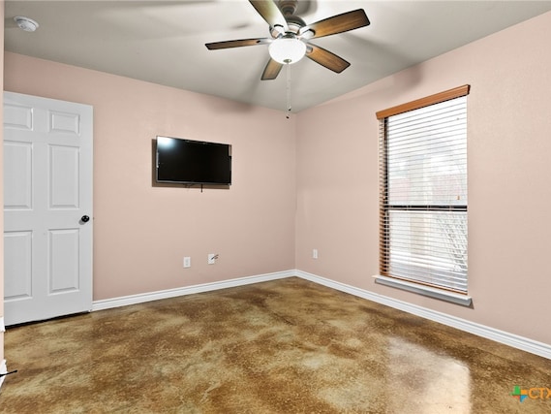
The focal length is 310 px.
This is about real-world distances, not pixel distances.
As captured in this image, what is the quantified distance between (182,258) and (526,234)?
3.29m

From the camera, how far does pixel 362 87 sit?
11.7 feet

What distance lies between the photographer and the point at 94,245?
3201mm

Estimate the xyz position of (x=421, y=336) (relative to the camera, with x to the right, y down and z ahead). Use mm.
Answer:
(1171, 1037, 2487)

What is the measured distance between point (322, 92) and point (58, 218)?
3062mm

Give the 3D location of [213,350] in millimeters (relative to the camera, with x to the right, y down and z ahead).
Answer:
(-446, 1038, 2294)

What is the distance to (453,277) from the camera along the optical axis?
2753mm

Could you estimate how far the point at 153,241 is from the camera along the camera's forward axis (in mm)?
3534

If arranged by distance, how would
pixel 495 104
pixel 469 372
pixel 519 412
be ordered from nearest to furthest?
pixel 519 412 < pixel 469 372 < pixel 495 104

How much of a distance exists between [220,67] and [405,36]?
1.68 m

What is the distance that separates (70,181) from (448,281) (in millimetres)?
3610

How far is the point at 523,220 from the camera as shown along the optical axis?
89.8 inches

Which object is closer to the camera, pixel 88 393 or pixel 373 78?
pixel 88 393

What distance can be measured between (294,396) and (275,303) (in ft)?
5.30

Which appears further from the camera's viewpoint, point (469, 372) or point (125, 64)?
point (125, 64)

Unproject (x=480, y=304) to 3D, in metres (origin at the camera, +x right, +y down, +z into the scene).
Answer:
(1.68, 0.80, 2.52)

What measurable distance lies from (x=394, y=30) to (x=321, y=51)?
0.65 meters

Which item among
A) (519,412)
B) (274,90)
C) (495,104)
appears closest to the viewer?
(519,412)

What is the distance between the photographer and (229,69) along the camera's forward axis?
10.2ft

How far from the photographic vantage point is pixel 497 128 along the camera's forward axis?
2.42 metres

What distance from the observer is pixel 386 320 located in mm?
2848

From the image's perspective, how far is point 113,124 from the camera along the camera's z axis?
130 inches

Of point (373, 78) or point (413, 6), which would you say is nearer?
point (413, 6)
